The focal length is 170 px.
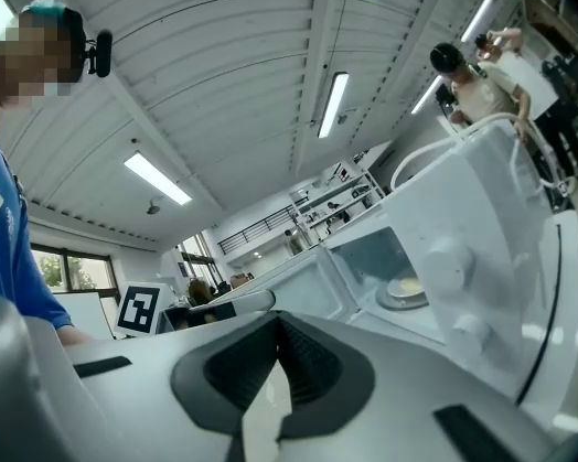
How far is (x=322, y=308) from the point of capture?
0.427 meters

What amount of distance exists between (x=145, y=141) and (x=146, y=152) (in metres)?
0.163

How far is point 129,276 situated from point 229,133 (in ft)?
9.438

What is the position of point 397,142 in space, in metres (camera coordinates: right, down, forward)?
(3.109, -2.481, 3.993)

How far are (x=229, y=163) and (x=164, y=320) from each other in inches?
109.49

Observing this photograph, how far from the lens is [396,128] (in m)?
3.769

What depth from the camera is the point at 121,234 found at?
7.208 feet

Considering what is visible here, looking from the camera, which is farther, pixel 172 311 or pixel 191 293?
pixel 191 293

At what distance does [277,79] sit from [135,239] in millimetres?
3637

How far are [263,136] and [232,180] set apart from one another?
1.042 metres

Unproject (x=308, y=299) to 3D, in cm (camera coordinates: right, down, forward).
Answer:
(5.3, 18.3, 42.8)

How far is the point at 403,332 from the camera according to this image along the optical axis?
0.869 feet

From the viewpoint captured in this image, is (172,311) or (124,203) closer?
(172,311)

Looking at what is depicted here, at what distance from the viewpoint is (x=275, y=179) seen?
12.142 ft

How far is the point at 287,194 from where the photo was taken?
14.233 ft

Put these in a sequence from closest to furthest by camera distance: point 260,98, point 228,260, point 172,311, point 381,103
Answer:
point 172,311
point 260,98
point 381,103
point 228,260

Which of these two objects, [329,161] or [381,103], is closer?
[381,103]

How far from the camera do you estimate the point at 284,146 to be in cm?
283.9

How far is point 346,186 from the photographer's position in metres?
3.477

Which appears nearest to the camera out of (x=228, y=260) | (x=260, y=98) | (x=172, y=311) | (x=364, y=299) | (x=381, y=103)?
(x=172, y=311)

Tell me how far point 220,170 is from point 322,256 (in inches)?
103.43

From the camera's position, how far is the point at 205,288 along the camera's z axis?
3.649 m

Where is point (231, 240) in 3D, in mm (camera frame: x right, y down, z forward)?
(-1535, 265, 4246)
